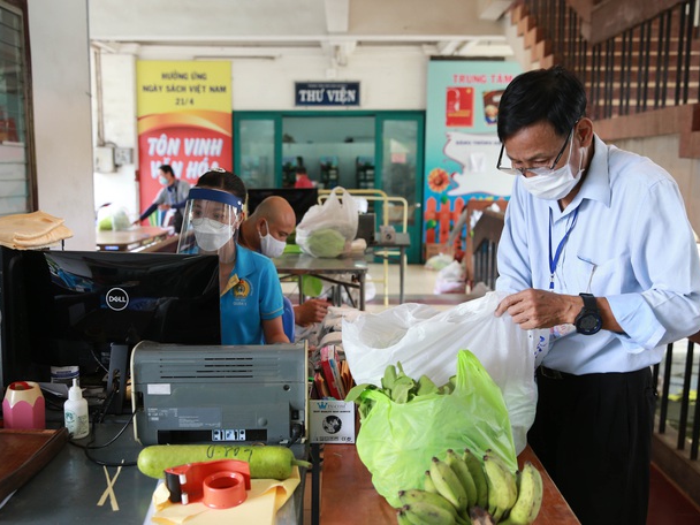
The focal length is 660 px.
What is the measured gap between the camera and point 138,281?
162 cm

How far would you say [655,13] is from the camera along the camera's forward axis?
4015 millimetres

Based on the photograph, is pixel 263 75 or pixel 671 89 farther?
pixel 263 75

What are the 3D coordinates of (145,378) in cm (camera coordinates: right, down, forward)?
(-44, 25, 141)

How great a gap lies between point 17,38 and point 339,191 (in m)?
2.42

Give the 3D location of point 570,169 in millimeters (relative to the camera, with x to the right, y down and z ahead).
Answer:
(541, -227, 1634)

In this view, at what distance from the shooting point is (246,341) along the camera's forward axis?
2.25 m

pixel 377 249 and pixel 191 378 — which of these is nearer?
pixel 191 378

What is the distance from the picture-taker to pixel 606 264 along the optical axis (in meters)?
1.64

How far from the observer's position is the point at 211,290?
1.65 metres

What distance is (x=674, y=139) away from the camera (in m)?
3.70

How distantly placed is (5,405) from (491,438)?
114 cm

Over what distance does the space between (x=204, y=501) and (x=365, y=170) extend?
965 cm

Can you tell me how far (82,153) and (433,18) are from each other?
4.84 metres

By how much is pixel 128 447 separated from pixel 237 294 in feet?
2.57

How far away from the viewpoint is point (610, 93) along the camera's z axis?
4.68m

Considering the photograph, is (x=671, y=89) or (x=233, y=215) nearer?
(x=233, y=215)

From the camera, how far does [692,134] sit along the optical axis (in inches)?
132

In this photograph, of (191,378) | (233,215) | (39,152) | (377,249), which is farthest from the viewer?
(377,249)

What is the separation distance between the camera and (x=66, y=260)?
1.64 metres

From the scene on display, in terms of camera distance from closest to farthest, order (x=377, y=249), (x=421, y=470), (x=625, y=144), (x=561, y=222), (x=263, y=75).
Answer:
(x=421, y=470), (x=561, y=222), (x=625, y=144), (x=377, y=249), (x=263, y=75)

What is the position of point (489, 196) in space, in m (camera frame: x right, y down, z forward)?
(2.18, -1.03, 10.34)

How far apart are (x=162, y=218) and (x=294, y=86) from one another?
112 inches
